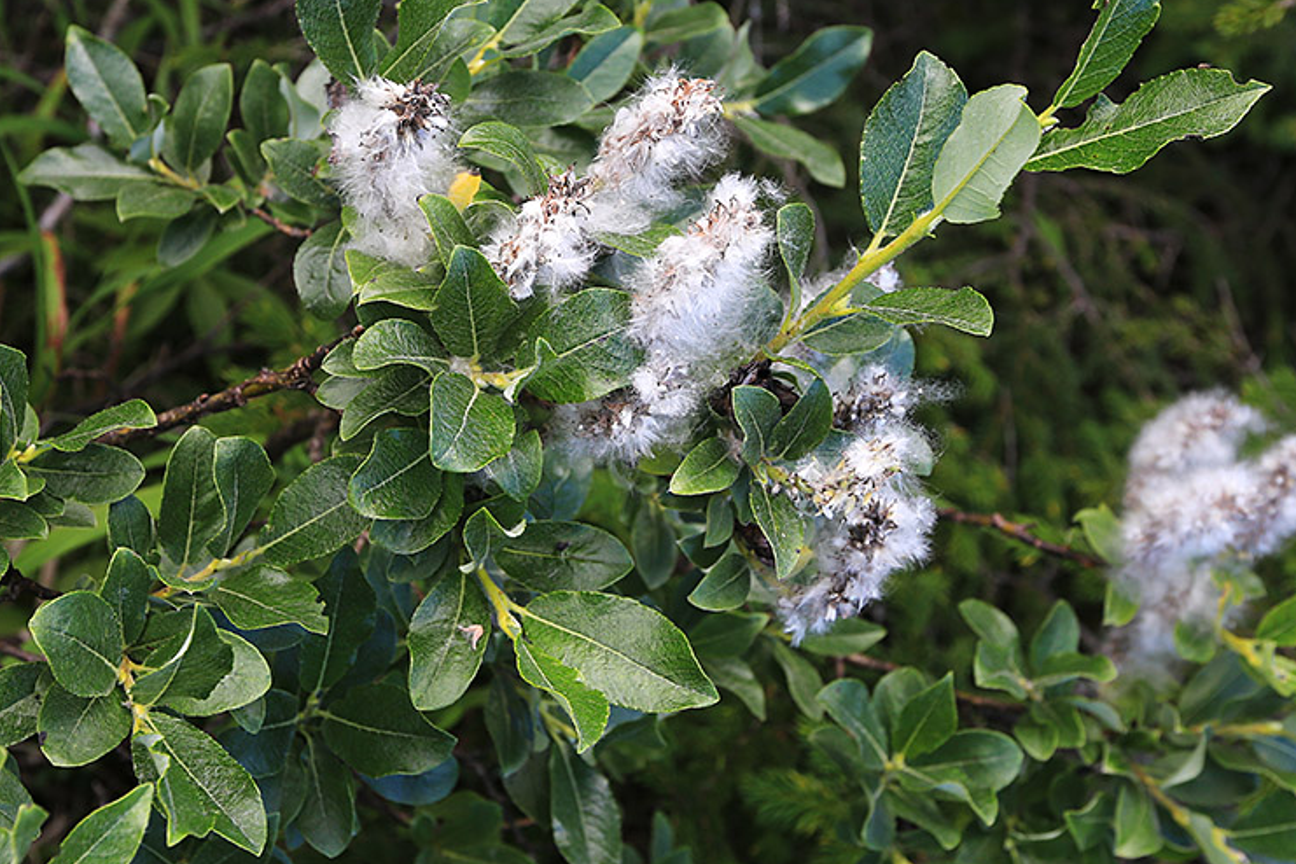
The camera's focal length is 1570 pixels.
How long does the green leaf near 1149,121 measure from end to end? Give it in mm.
41 mm.
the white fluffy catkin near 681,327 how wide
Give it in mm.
20 mm.
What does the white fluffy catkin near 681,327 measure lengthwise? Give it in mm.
54 mm.
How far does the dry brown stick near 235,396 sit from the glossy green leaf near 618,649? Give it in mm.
95 mm.
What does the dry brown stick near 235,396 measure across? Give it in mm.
4 mm.
